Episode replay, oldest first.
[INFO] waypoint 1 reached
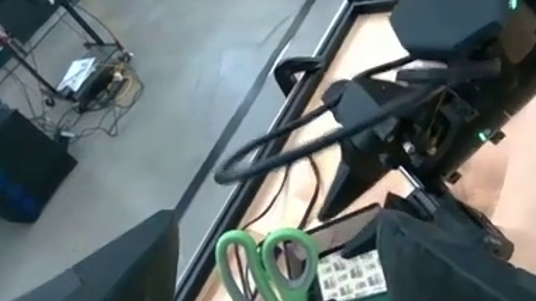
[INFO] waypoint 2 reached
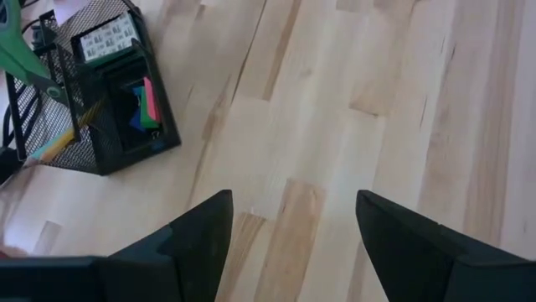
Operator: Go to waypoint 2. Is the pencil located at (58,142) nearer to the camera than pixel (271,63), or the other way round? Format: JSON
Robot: {"result": "pencil located at (58,142)"}
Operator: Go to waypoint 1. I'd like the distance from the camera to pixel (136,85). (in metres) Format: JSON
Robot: {"result_m": 2.84}
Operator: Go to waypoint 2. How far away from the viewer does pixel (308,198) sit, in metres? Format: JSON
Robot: {"result_m": 0.31}
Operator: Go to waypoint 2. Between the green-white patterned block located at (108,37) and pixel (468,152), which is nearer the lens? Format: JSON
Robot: {"result": "pixel (468,152)"}
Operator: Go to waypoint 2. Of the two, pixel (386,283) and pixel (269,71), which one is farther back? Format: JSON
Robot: {"result": "pixel (269,71)"}
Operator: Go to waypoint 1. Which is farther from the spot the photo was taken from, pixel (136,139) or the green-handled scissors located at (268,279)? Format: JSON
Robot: {"result": "pixel (136,139)"}
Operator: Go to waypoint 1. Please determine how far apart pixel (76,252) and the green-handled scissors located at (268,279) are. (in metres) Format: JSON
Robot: {"result_m": 1.97}
